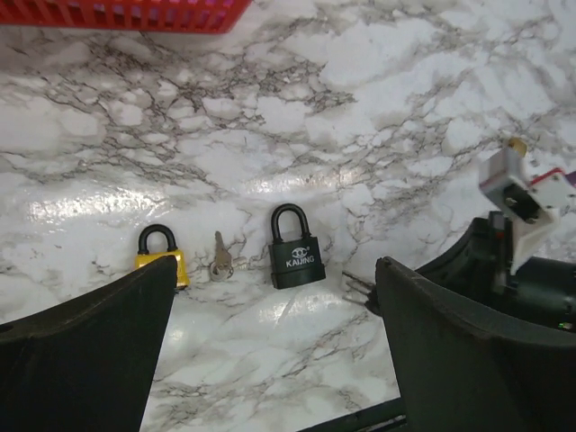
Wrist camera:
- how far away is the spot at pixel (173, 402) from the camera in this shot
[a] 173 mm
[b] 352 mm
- b
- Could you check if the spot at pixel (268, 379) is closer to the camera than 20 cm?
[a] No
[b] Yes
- a
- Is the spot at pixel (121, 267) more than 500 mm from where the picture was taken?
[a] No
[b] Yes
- a
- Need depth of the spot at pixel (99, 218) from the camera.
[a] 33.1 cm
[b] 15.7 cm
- a
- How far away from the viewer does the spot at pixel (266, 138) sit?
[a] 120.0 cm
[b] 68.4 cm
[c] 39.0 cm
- c
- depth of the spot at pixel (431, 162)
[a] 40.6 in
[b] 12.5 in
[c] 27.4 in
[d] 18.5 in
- d
